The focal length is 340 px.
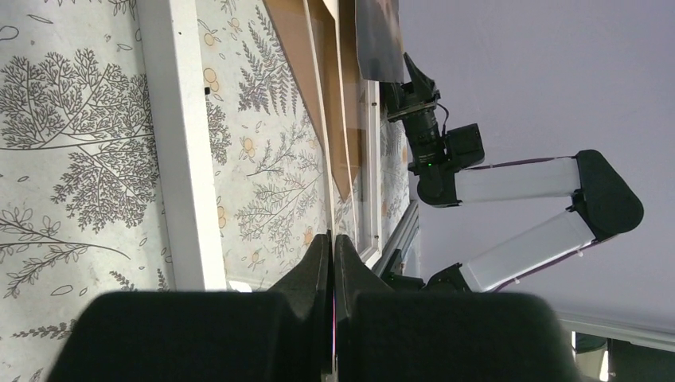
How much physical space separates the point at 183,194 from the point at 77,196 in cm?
5.0

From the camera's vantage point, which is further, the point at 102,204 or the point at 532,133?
the point at 532,133

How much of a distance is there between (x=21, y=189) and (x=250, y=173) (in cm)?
14.9

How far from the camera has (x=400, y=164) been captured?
71.9cm

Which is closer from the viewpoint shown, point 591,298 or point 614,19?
point 614,19

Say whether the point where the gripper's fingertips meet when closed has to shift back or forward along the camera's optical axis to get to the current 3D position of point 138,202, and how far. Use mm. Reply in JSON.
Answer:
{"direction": "forward", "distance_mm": 41}

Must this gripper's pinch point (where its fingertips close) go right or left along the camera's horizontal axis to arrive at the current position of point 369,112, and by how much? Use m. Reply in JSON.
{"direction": "right", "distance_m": 0.045}

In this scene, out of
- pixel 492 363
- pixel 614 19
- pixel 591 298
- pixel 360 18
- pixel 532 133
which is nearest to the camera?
pixel 492 363

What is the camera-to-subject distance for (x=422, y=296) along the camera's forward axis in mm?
34

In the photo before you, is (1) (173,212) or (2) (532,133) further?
(2) (532,133)

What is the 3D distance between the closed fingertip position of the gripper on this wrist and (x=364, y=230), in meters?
0.38

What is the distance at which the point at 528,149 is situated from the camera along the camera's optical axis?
2.412 feet

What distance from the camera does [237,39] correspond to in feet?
0.85

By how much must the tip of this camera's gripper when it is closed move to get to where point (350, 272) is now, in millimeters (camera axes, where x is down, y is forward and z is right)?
(3, -54, 5)

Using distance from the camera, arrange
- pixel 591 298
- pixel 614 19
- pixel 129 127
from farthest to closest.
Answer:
pixel 591 298 > pixel 614 19 > pixel 129 127

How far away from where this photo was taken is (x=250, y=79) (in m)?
0.27

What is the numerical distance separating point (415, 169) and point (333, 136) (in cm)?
25.1

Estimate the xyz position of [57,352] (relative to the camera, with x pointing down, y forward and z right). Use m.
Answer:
(0.073, 0.157, -0.131)

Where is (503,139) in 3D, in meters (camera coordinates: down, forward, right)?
(-0.120, 0.745, 0.359)

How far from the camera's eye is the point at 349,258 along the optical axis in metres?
0.11

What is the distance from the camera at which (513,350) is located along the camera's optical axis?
0.03 metres

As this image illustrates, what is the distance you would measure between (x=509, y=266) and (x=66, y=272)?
55.1 cm

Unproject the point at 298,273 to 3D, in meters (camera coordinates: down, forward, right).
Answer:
(0.022, 0.096, -0.011)

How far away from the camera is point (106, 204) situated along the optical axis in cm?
17.4

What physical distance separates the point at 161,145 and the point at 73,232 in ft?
0.21

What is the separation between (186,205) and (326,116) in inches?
9.11

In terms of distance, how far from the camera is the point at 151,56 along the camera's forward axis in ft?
0.61
